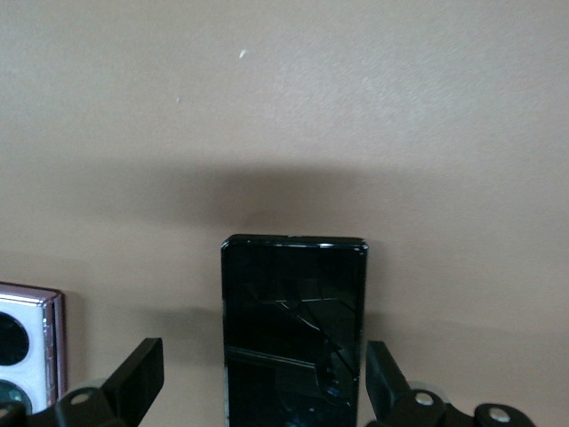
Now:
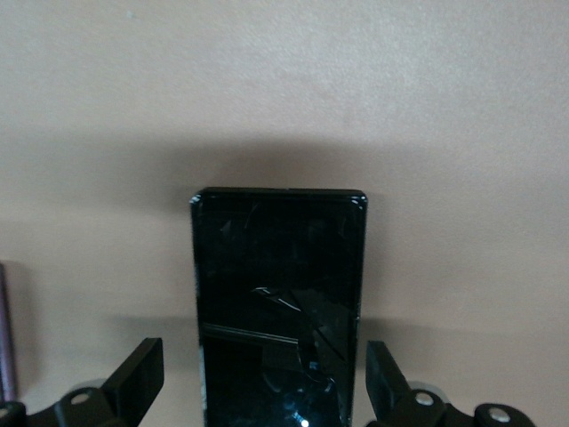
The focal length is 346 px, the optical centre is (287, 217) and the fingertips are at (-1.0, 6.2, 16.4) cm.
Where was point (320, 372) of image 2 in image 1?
[338, 397]
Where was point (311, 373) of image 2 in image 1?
[329, 397]
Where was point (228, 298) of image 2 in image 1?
[250, 326]
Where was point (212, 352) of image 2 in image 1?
[234, 374]
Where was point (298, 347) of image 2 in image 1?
[315, 369]
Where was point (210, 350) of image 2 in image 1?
[233, 372]
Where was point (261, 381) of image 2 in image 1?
[277, 401]
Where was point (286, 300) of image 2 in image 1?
[305, 317]
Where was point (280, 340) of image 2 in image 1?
[297, 364]
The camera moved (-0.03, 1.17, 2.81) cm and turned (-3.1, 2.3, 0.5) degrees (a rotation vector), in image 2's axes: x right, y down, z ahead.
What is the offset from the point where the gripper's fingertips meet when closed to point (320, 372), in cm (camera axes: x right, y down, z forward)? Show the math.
Same point in image 1: (338, 397)
Lens distortion: small
Without the rotation = (338, 397) rotated by (3.1, -2.3, -0.5) degrees = (324, 373)
Disparity in x = 324 - 320 = 4 px, too small to triangulate
Depth by eye ≈ 15.3 cm
Right of the camera = (x - centre x) * depth / focal length = (320 - 287) * 15.3 / 346 = 1.5 cm
Down from the camera = (y - centre y) * depth / focal length = (372 - 217) * 15.3 / 346 = 6.9 cm
Offset = (right, down, depth) - fingertips = (1.5, 6.9, 15.3) - (-1.0, 6.2, 16.4) = (2.5, 0.7, -1.1) cm
Between the fingers? maybe
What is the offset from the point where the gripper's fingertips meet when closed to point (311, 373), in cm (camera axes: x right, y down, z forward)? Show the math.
Same point in image 1: (329, 397)
Lens distortion: small
Without the rotation = (329, 397) rotated by (3.1, -2.3, -0.5) degrees = (316, 373)
Disparity in x = 316 - 311 = 5 px, too small to triangulate
Depth by eye ≈ 15.3 cm
Right of the camera = (x - centre x) * depth / focal length = (311 - 287) * 15.3 / 346 = 1.1 cm
Down from the camera = (y - centre y) * depth / focal length = (373 - 217) * 15.3 / 346 = 6.9 cm
Offset = (right, down, depth) - fingertips = (1.1, 6.9, 15.3) - (-1.0, 6.2, 16.4) = (2.1, 0.7, -1.1) cm
Between the fingers? maybe
